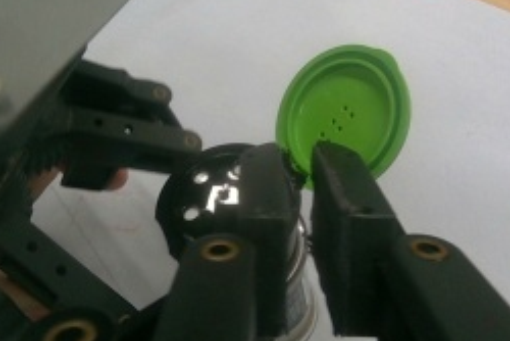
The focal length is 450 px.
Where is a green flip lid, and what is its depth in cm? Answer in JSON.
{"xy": [347, 111], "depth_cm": 12.1}
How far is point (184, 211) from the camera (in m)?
0.122
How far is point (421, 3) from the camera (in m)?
0.312
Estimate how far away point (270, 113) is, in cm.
27.7
